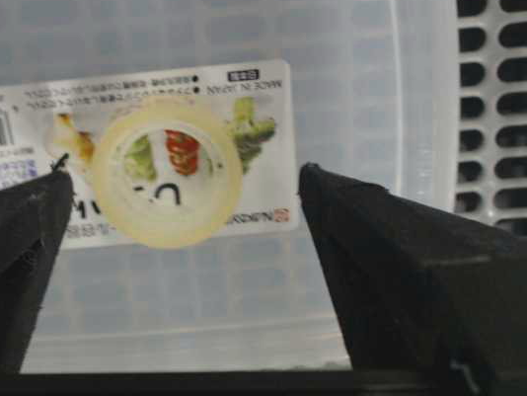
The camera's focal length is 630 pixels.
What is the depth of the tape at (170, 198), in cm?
18.6
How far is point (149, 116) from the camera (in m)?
0.183
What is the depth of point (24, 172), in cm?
19.1
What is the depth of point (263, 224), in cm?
19.6
